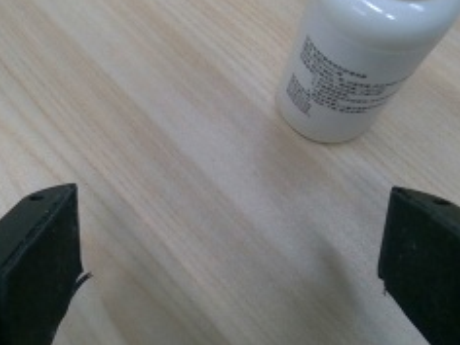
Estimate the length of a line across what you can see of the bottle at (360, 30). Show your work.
True size ~ 2.7 cm
Opposite edges: (305, 12), (427, 53)
Size in pixels = sqrt((427 - 305)**2 + (53 - 12)**2) = 129 px
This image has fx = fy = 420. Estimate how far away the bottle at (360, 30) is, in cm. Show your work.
Depth = focal length * true size / size in pixels = 420 * 2.7 / 129 = 8.8 cm
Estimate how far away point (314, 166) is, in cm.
12.6
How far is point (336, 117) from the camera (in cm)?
11.4
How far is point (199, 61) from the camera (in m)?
0.139
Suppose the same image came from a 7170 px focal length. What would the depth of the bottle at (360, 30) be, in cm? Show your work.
Depth = focal length * true size / size in pixels = 7170 * 2.7 / 129 = 150.1 cm
